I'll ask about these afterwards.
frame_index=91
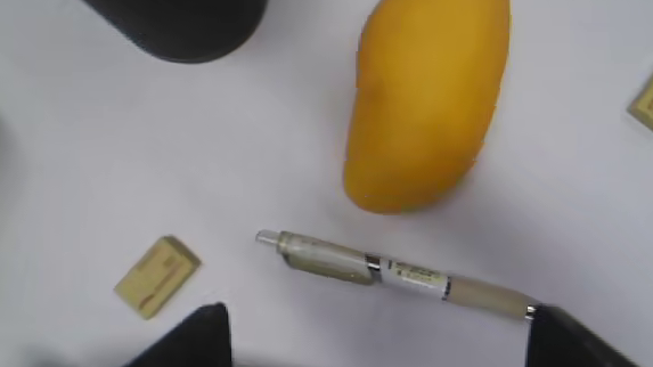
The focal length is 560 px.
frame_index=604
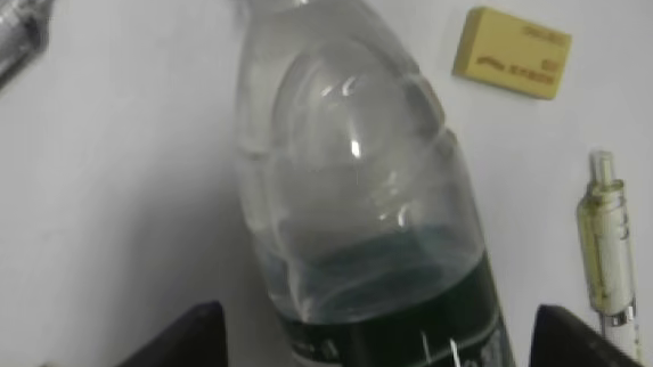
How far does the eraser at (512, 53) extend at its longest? about 3.2 cm
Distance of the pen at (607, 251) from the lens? about 19.1 cm
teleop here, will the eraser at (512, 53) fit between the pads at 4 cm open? yes
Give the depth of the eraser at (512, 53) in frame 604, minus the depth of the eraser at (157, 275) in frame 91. -9.0 cm
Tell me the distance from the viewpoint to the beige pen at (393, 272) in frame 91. about 26.0 cm
